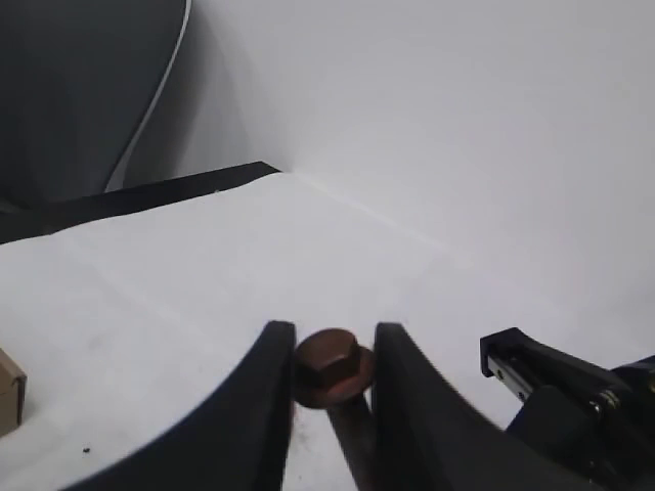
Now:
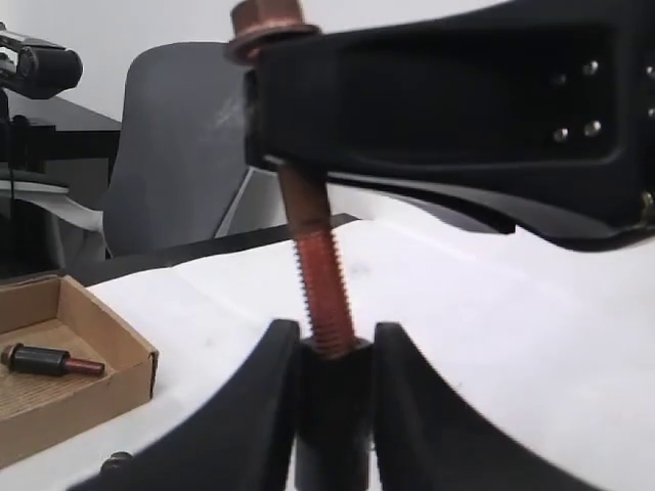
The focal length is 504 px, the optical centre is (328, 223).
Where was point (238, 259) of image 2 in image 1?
[139, 221]
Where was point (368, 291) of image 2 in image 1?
[285, 265]
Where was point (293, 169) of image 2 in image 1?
moved
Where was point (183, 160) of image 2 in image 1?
[71, 84]
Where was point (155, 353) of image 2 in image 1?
[21, 377]
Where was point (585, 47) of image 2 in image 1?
moved
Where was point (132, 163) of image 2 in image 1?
[8, 80]
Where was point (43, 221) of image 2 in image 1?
out of view
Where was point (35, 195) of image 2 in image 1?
out of view
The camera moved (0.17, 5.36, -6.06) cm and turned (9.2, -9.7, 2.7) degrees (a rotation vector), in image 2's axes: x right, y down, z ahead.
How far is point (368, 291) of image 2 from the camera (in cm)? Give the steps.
Same point in image 1: (285, 265)
Lens distortion: small
With the camera's turn undone = (285, 265) rotated by (-9.2, 9.7, -2.7) degrees = (375, 349)
Disparity in y = 349 - 291 = 58 px
Pixels from centre = 349 - 223 = 126 px
Depth = (focal length · move down - pixels from centre · move ahead) / disparity = (504 · 5.36 - 126 · (-6.06)) / 58 = (2701.44 - (-763.56)) / 58 = 3465 / 58 = 59.7 cm
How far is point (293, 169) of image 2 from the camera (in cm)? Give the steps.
Same point in image 1: it moved, so can't triangulate
Depth ≈ 9.9 cm
